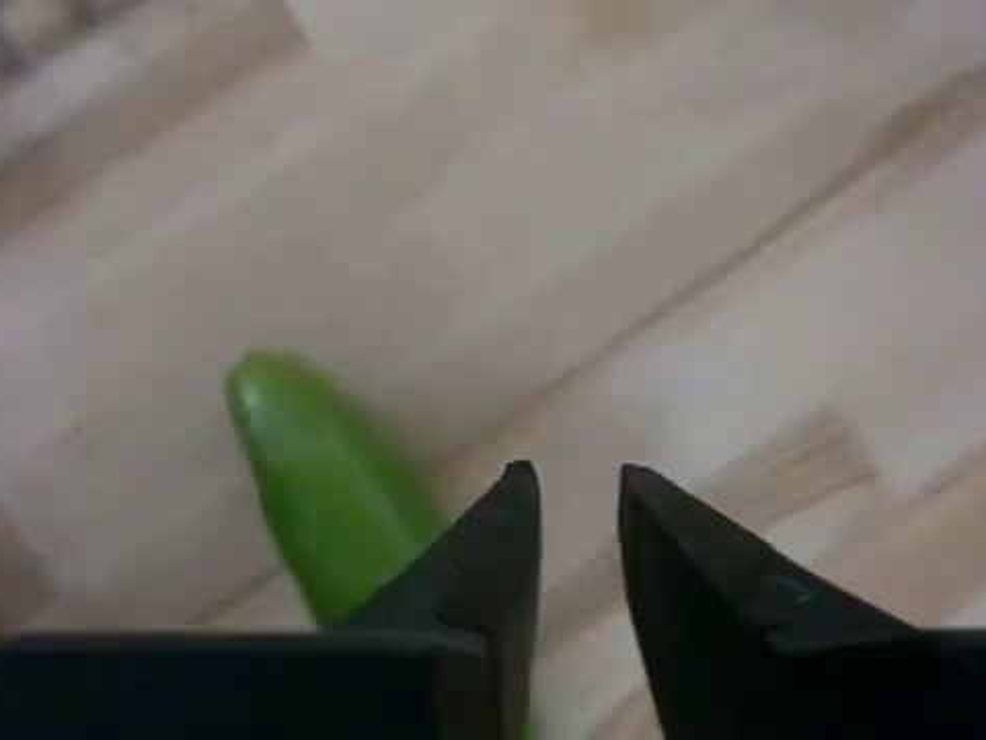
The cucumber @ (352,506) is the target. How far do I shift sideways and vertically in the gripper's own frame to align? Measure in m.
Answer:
Go 0.057m to the left and 0.042m down.
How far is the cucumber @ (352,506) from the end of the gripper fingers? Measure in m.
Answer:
Close to 0.096m.
